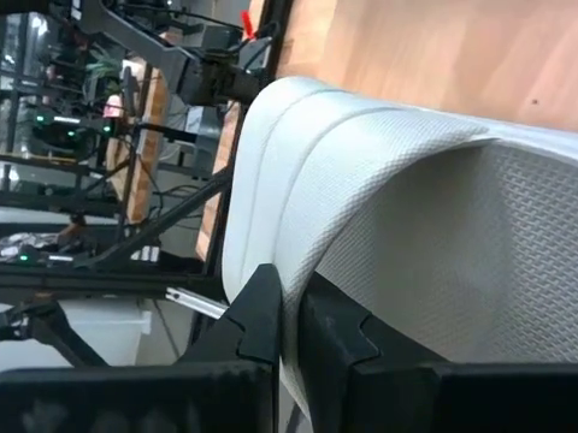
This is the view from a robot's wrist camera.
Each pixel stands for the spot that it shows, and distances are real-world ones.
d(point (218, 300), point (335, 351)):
67.1 centimetres.
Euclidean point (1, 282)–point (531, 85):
65.3 centimetres.
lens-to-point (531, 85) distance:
15.6 centimetres.
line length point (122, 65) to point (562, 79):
207.6 centimetres.
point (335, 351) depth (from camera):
6.8 centimetres.
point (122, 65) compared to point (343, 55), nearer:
Point (343, 55).
